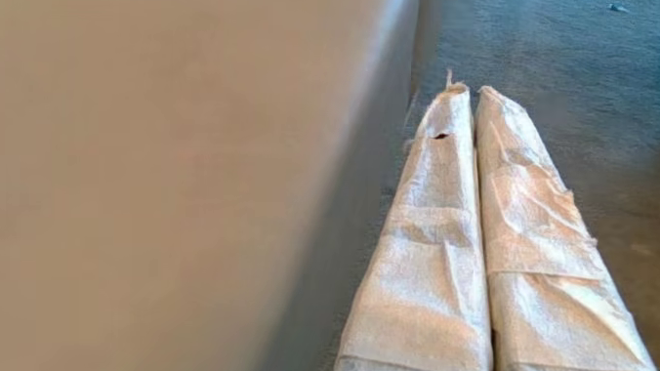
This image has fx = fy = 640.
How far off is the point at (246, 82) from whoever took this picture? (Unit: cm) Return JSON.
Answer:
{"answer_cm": 46.5}
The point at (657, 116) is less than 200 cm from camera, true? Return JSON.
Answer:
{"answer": true}
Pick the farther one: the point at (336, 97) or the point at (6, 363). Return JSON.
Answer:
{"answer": "point at (336, 97)"}
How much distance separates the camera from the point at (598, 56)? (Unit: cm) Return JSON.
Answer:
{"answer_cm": 116.1}
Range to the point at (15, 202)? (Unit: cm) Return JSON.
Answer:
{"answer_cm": 39.7}
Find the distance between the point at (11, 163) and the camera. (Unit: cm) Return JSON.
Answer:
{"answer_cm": 41.5}
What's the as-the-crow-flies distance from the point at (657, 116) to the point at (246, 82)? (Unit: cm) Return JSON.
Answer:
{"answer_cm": 87.2}
